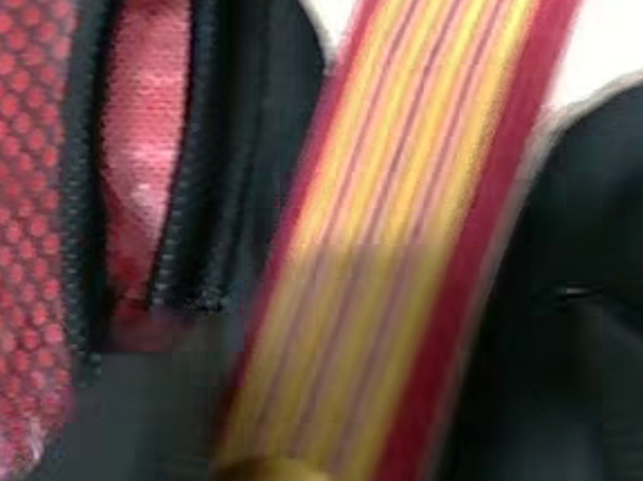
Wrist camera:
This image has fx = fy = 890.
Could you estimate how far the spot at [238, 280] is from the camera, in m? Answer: It's 0.119 m away.
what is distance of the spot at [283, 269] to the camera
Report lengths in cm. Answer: 9.9 cm.
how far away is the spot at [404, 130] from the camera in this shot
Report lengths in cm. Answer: The spot at [404, 130] sits about 10.1 cm away.
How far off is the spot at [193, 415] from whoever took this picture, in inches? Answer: It's 3.2 in away.
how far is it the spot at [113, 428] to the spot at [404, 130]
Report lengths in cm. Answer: Looks like 4.7 cm.
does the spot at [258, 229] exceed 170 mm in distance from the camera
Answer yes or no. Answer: No
